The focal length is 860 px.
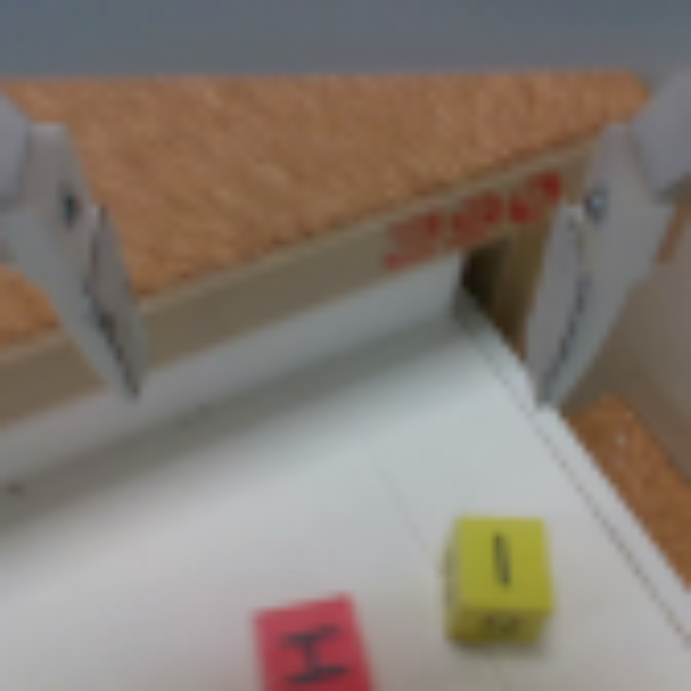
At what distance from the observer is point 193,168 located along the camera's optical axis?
11.93 inches

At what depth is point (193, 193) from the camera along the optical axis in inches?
11.69

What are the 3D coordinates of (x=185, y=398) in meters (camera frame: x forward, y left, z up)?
(0.364, 0.071, -0.022)

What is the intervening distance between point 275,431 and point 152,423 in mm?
52

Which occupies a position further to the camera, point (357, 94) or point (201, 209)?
point (357, 94)

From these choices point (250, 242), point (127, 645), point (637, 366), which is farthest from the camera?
point (637, 366)

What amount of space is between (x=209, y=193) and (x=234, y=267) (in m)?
0.032

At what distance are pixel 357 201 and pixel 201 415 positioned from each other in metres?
0.129

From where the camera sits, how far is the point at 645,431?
0.500m

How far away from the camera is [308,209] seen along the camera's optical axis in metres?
0.295

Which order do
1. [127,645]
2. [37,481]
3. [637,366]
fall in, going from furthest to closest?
[637,366] → [37,481] → [127,645]

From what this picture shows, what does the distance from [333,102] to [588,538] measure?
0.200 m

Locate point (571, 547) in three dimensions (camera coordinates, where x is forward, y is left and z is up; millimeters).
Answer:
(350, -88, -81)

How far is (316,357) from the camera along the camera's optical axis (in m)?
0.387

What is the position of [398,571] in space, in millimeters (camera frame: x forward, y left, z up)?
(341, -18, -89)

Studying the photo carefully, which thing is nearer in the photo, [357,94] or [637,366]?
[357,94]

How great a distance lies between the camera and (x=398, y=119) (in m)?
0.322

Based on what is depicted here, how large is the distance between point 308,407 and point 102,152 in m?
0.138

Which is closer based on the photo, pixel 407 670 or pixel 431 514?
pixel 407 670

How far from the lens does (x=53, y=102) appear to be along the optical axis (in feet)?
1.042

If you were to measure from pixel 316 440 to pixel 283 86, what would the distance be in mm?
145

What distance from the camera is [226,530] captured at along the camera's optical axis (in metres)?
0.346

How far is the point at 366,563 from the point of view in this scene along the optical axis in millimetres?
342
